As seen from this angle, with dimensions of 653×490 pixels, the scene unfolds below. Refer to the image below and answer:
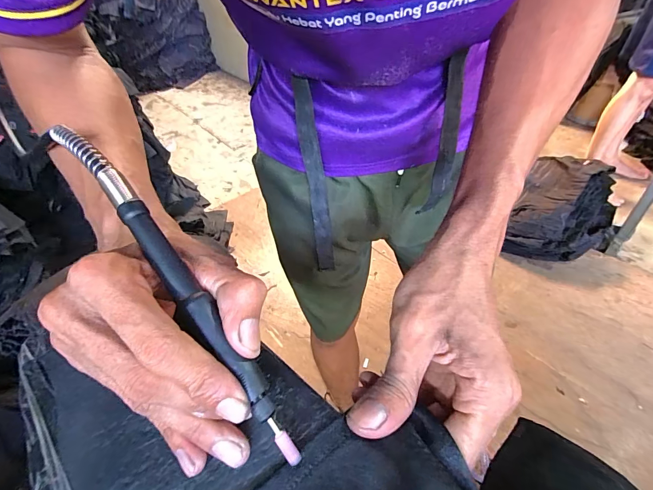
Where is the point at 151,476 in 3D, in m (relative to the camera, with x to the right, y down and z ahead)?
(-0.088, 0.116, 0.175)

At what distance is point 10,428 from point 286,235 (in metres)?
1.010

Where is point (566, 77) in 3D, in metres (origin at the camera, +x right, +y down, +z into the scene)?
(0.160, -0.112, 0.233)

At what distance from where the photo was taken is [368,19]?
0.219 meters

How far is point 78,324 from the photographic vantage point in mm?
154

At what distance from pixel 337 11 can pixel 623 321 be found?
147.9 cm

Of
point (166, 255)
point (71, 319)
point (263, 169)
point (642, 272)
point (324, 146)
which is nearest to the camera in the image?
point (71, 319)

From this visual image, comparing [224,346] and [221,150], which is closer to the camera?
[224,346]

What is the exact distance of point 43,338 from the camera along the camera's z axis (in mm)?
248

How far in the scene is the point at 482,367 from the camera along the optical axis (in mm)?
175

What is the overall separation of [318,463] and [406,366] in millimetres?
65

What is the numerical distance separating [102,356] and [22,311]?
2.682ft

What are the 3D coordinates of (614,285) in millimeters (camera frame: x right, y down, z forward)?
(1111, 155, 1344)

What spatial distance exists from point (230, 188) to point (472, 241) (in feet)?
6.709

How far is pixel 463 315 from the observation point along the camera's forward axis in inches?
7.30

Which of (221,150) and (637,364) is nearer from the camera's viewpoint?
(637,364)

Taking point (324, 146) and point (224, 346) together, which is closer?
point (224, 346)

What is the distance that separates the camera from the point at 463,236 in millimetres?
211

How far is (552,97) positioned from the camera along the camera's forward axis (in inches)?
9.08

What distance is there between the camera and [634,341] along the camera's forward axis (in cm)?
113.6

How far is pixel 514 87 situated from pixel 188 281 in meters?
0.241

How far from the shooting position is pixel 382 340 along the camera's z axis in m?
1.224

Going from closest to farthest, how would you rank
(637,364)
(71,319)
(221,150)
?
(71,319), (637,364), (221,150)
